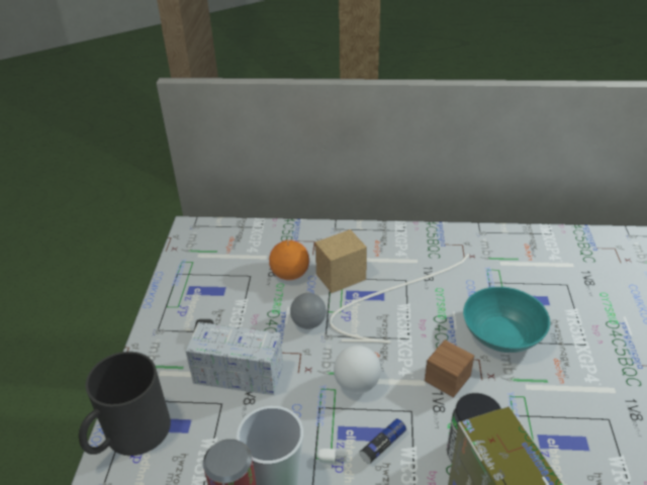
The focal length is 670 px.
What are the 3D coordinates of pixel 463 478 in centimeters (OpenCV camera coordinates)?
(14.4, 24.2, 68.3)

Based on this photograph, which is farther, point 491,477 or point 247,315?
point 247,315

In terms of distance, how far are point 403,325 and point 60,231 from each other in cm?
168.2

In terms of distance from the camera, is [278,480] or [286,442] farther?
[286,442]

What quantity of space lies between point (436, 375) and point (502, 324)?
6.65 inches

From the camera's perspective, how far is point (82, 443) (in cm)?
81.5

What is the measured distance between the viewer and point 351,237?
109.5cm

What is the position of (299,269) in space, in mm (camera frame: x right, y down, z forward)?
(-39, 44, 1095)

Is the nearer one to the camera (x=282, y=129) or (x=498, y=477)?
(x=498, y=477)

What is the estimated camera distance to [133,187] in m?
2.54

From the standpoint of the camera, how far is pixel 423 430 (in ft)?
2.93

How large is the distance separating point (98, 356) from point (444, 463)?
4.301ft

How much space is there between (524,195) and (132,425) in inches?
32.56

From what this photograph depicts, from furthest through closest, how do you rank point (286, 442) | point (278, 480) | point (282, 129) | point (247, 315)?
point (282, 129)
point (247, 315)
point (286, 442)
point (278, 480)

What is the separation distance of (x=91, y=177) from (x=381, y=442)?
2.07 meters

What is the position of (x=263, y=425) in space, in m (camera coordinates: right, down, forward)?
(-0.074, 0.225, 0.817)

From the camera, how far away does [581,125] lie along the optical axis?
3.844 feet

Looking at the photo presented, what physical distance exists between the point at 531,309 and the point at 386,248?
0.28 metres

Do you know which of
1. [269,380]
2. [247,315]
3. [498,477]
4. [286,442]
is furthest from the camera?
[247,315]

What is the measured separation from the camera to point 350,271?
1091mm

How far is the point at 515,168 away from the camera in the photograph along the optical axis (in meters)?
1.24

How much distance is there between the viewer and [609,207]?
4.196 feet

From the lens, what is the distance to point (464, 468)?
674mm
